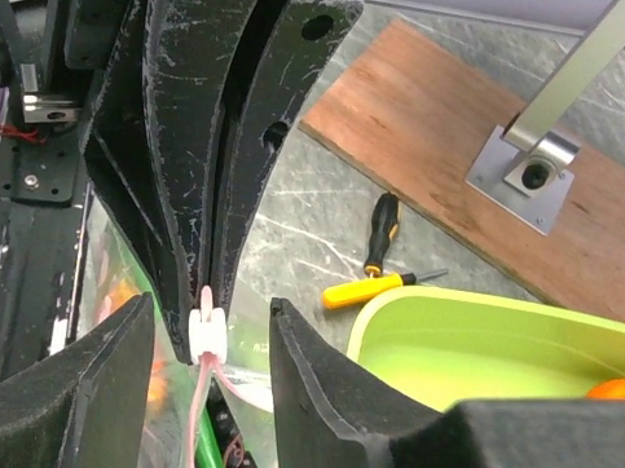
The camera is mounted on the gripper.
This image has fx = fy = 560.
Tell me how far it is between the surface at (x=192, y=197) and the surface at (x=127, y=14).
Estimated: 1.9 in.
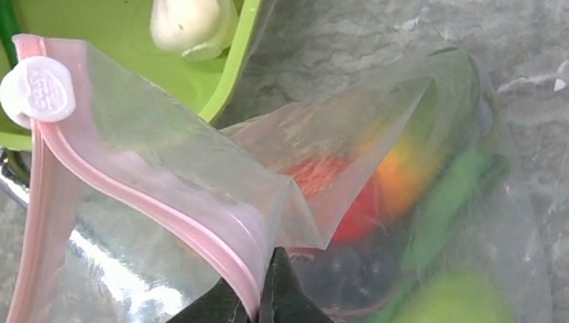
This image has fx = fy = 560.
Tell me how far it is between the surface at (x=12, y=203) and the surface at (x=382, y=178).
Estimated: 10.2 in.
